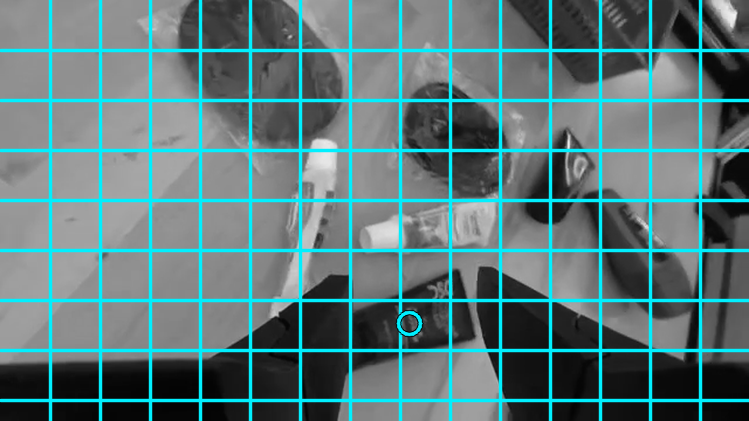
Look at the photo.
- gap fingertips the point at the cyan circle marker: 106 millimeters
